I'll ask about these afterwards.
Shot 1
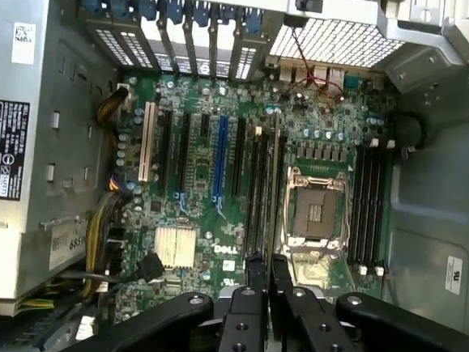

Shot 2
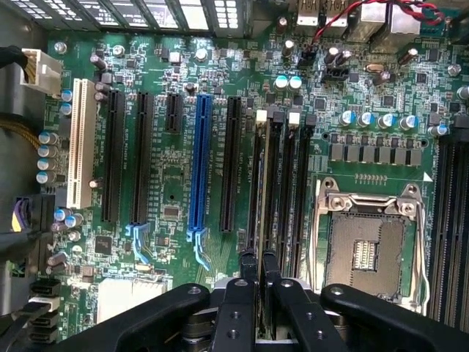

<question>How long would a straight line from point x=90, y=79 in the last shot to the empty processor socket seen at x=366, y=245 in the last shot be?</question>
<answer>About 22.3cm.</answer>
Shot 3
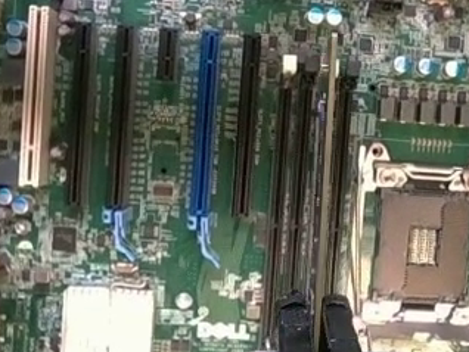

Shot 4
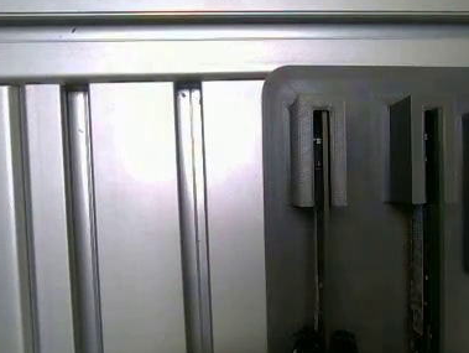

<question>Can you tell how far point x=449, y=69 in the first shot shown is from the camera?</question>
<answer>About 25.4cm.</answer>
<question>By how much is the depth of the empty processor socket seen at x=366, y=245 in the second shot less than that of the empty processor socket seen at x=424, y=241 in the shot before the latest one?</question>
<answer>10.1cm.</answer>
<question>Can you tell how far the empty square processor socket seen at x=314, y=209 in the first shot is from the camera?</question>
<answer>About 37.0cm.</answer>
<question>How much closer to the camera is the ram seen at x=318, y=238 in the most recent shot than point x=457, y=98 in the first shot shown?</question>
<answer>11.8cm.</answer>
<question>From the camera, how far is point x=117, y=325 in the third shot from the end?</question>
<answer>About 8.1cm.</answer>
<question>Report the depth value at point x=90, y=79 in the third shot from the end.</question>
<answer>About 20.2cm.</answer>
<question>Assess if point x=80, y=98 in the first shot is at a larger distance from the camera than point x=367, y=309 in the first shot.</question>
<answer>Yes.</answer>
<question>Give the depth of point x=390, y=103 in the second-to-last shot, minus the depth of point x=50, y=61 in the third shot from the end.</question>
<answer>9.8cm.</answer>
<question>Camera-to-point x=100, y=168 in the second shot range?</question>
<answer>About 20.3cm.</answer>
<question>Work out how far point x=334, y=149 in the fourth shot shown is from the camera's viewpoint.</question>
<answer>About 14.8cm.</answer>
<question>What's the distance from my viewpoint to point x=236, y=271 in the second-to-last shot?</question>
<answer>About 29.9cm.</answer>
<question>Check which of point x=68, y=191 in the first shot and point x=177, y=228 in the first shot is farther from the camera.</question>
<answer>Point x=177, y=228 in the first shot.</answer>
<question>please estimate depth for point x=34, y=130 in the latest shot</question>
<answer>About 17.9cm.</answer>
